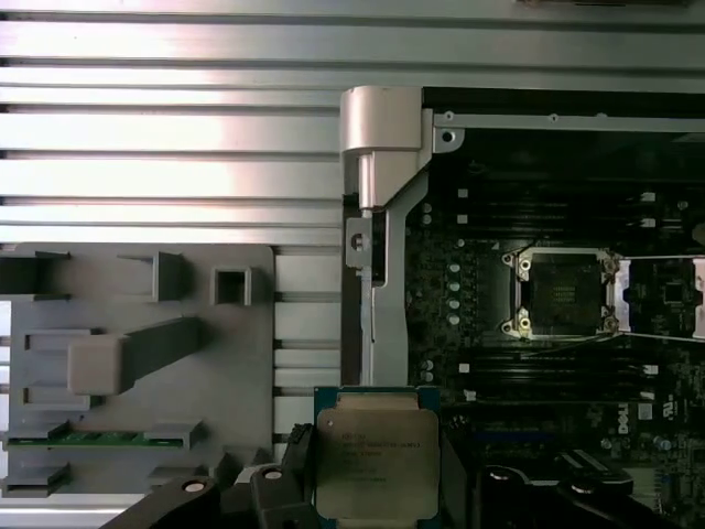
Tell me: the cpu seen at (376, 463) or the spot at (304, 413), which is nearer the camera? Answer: cpu seen at (376, 463)
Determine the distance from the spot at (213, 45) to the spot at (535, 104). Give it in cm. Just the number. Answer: 28.9
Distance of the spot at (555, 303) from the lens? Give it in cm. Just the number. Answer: 35.1
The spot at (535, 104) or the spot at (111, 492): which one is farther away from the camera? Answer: spot at (111, 492)
